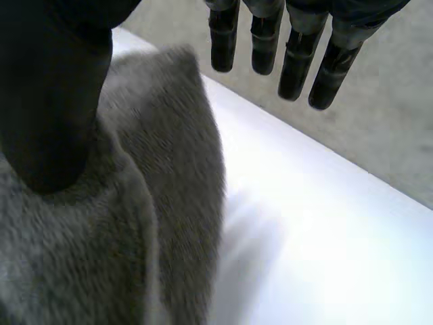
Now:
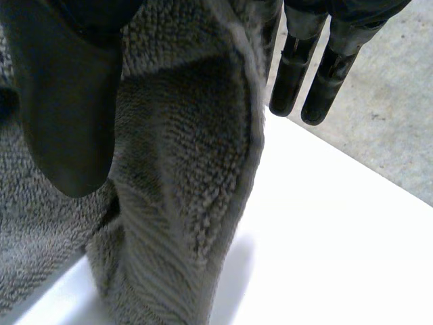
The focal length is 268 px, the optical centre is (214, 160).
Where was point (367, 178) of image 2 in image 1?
[419, 215]
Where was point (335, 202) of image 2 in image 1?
[386, 245]
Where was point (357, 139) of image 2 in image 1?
[405, 172]
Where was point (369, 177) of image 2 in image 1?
[420, 214]
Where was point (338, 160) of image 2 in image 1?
[385, 194]
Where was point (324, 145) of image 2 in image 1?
[369, 177]
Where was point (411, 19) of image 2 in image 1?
out of view
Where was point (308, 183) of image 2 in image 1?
[355, 223]
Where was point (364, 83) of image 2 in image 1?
[413, 114]
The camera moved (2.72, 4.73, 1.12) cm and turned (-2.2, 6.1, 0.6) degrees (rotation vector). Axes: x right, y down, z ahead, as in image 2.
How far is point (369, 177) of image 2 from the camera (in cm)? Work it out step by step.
Same point in image 1: (420, 214)
Lens distortion: small
With the camera's turn undone = (420, 214) rotated by (2.2, -6.1, -0.6) degrees = (377, 198)
Shift in y = 198 - 177 = 21 px
Pixels from centre = 198 - 160 = 38 px
Depth = (focal length * move down - pixels from centre * move ahead) / shift = (268 * 4.73 - 38 * 1.12) / 21 = (1267.64 - 42.56) / 21 = 1225.08 / 21 = 58.3 cm
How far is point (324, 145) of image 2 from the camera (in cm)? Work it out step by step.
Same point in image 1: (369, 177)
Lens distortion: small
With the camera's turn undone = (369, 177) rotated by (2.2, -6.1, -0.6) degrees = (333, 165)
Shift in y = 165 - 145 = 20 px
Pixels from centre = 165 - 160 = 5 px
Depth = (focal length * move down - pixels from centre * move ahead) / shift = (268 * 4.73 - 5 * 1.12) / 20 = (1267.64 - 5.6) / 20 = 1262.04 / 20 = 63.1 cm
